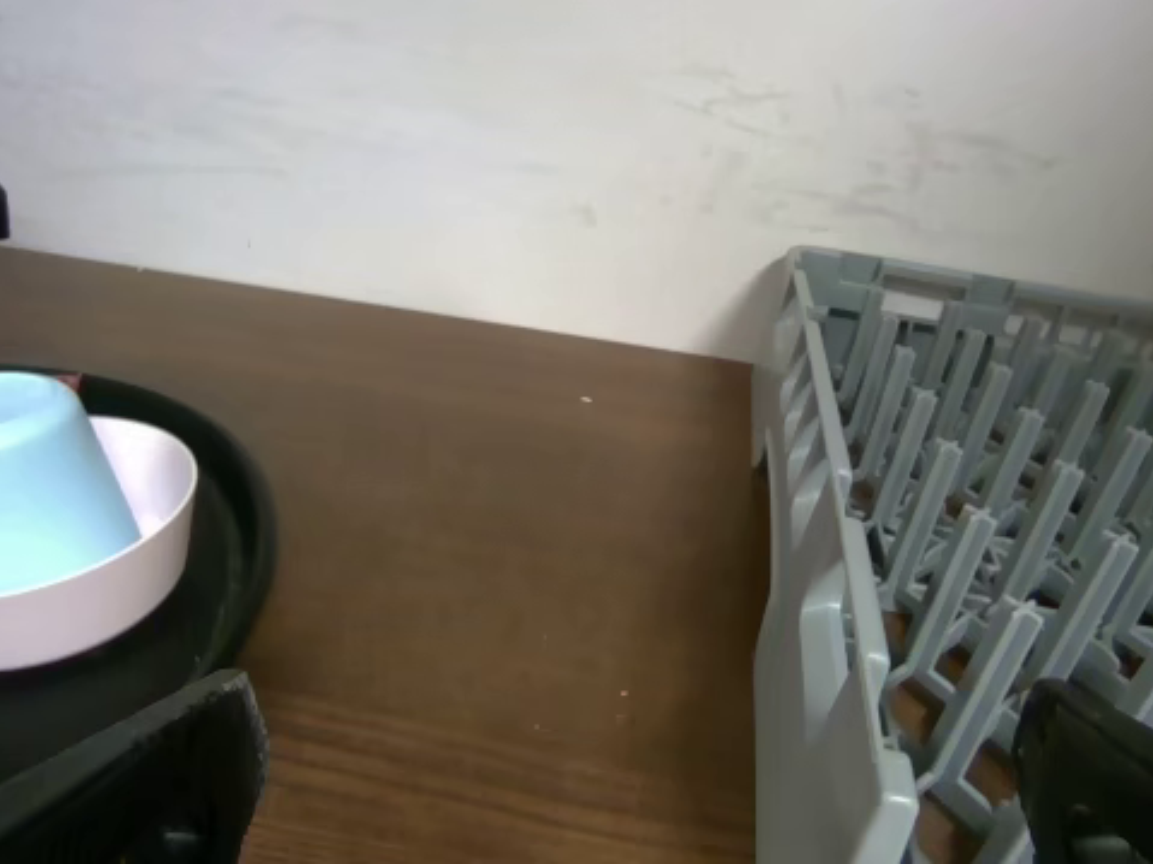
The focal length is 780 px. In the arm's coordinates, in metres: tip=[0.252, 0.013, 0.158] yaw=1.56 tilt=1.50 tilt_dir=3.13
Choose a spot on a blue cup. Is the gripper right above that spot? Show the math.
Blue cup: at (13, 516)
Where the gripper would land: below the picture
Error right in the picture ~ -0.197 m
Error up in the picture ~ 0.143 m
Picture right, in the arm's axes = (cos(yaw), sin(yaw)) = (cos(1.56), sin(1.56)) = (0.011, 1.000)
Picture up, in the arm's axes = (-sin(yaw), cos(yaw)) = (-1.000, 0.011)
Move = error right * picture right + error up * picture up = -0.197 * (0.011, 1.000) + 0.143 * (-1.000, 0.011) = (-0.145, -0.195) m
Target = tip + move = (0.252, 0.013) + (-0.145, -0.195) = (0.107, -0.182) m
Distance to move = sqrt((-0.145)**2 + (-0.195)**2) = 0.243 m
Lined up (within 0.02 m)? 0.243 >= 0.02, so no
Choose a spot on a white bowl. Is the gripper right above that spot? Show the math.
White bowl: at (22, 626)
Where the gripper would land: below the picture
Error right in the picture ~ -0.191 m
Error up in the picture ~ 0.128 m
Picture right, in the arm's axes = (cos(yaw), sin(yaw)) = (cos(1.56), sin(1.56)) = (0.011, 1.000)
Picture up, in the arm's axes = (-sin(yaw), cos(yaw)) = (-1.000, 0.011)
Move = error right * picture right + error up * picture up = -0.191 * (0.011, 1.000) + 0.128 * (-1.000, 0.011) = (-0.130, -0.190) m
Target = tip + move = (0.252, 0.013) + (-0.130, -0.190) = (0.122, -0.177) m
Distance to move = sqrt((-0.130)**2 + (-0.190)**2) = 0.230 m
Lined up (within 0.02 m)? 0.230 >= 0.02, so no
